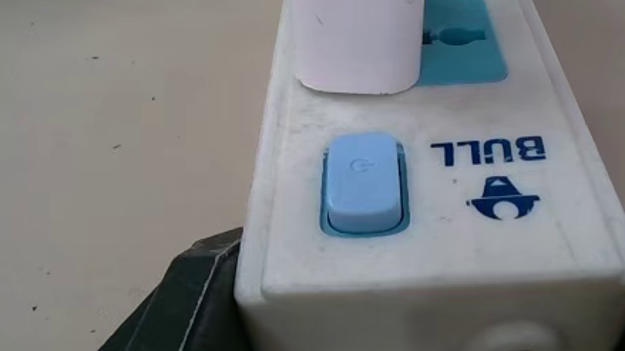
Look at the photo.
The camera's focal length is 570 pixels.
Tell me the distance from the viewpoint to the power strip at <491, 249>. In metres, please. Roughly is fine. 0.07 metres
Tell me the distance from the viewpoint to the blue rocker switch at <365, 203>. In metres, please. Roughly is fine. 0.08 metres
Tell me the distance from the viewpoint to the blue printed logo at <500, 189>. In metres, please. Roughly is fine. 0.08 metres
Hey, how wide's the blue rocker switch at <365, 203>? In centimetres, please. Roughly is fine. 1 centimetre
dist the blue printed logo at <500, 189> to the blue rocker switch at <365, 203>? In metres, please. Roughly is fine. 0.02 metres
